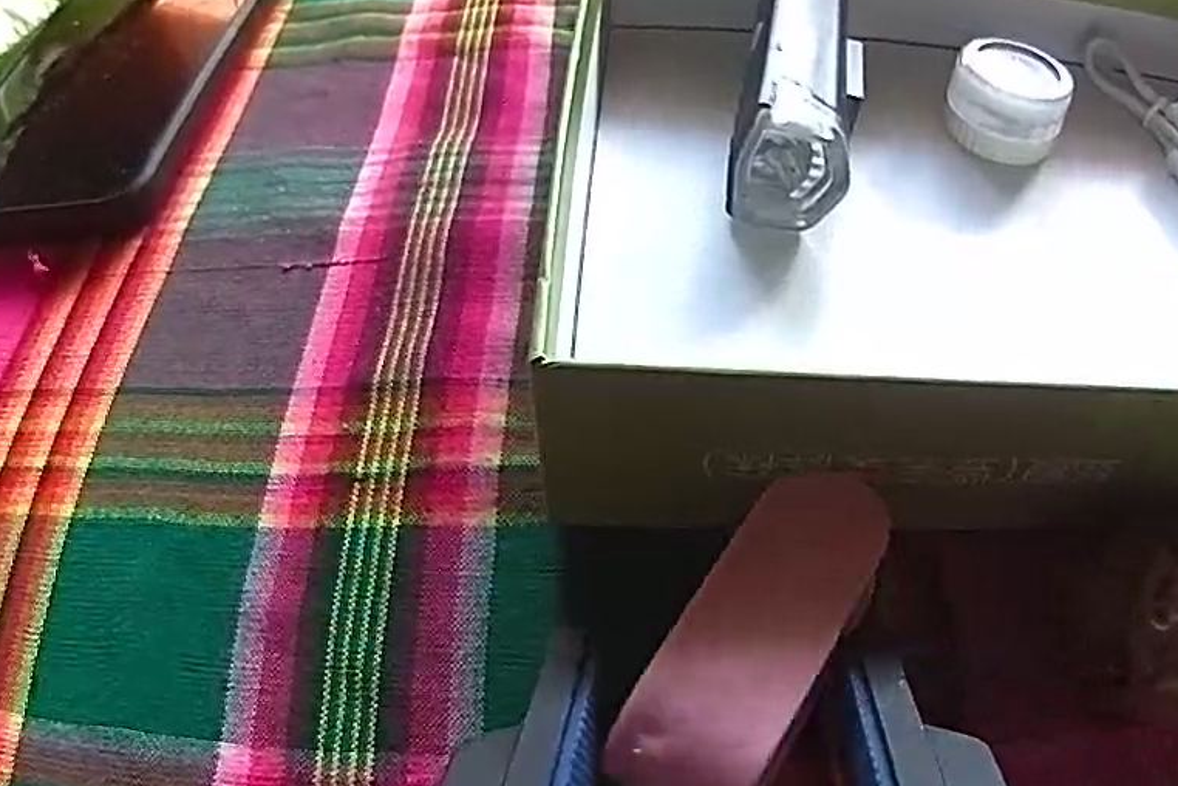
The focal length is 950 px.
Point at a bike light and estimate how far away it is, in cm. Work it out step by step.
Location: (792, 99)
Edges: (747, 88), (854, 111)
Apparent span = sqrt((854 - 747)^2 + (111 - 88)^2) = 109 px
True span: about 2.0 cm
Depth = focal length * true span / apparent span = 950 * 2.0 / 109 = 17.4 cm
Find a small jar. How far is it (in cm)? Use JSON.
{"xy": [1011, 99], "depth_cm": 19.1}
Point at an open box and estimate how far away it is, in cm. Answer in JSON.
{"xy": [1109, 466], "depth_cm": 12.9}
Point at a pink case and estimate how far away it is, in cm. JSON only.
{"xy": [753, 672], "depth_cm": 10.7}
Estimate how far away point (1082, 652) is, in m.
0.123
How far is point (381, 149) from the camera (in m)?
0.194
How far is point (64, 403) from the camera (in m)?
0.147
